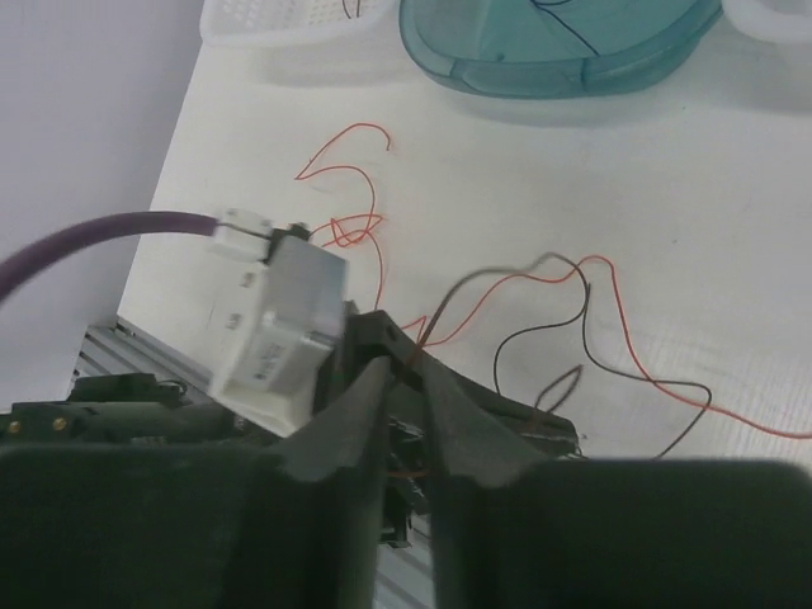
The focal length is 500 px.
The axial distance from the jaws to the teal bin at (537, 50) is 36.8 cm.
To bring the tool in line with the teal bin, nudge it right.
